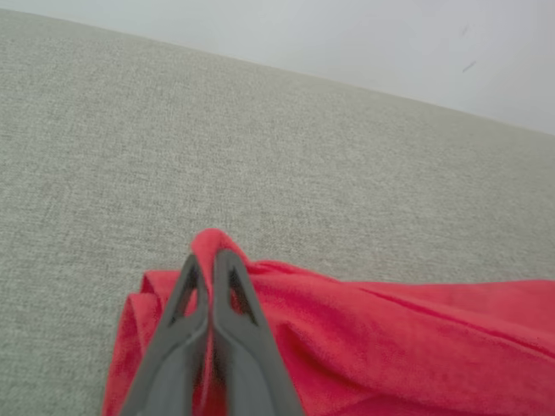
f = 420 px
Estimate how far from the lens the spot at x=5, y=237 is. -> It's about 12.7 cm away.
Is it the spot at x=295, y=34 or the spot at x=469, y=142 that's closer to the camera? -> The spot at x=469, y=142 sits closer.
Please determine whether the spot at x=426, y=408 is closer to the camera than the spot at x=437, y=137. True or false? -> True
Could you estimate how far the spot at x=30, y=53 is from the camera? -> 22.6 cm from the camera.
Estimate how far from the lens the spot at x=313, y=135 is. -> 24.5 cm.
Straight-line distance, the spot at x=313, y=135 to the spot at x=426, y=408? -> About 15.3 cm apart.
